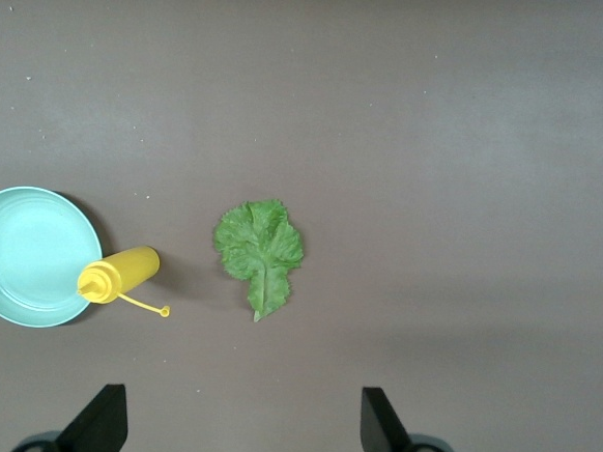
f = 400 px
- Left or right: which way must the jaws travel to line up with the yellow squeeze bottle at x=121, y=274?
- Left
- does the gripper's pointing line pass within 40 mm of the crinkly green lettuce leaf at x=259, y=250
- Yes
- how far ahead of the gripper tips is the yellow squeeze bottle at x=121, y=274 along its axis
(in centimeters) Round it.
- Around 29 cm
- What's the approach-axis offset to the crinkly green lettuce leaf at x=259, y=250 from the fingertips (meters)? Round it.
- Around 0.39 m
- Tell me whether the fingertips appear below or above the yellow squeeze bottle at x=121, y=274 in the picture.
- Below
